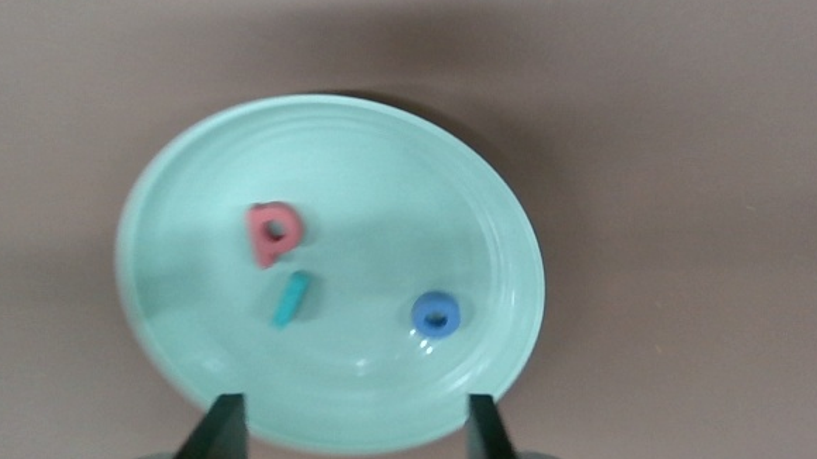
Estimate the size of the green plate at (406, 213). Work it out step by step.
Real size ≈ 19.7 cm
Opposite edges: (140, 177), (522, 368)
Apparent size = √((522 - 140)² + (368 - 177)²) = 427 px
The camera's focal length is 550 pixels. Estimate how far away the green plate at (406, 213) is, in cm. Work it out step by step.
Distance from the camera = focal length · real size / apparent size = 550 · 19.7 / 427 = 25.4 cm
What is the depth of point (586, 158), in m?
0.25
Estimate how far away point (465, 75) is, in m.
0.23
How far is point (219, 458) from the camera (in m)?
0.14
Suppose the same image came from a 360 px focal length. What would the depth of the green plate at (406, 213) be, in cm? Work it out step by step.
Distance from the camera = focal length · real size / apparent size = 360 · 19.7 / 427 = 16.6 cm
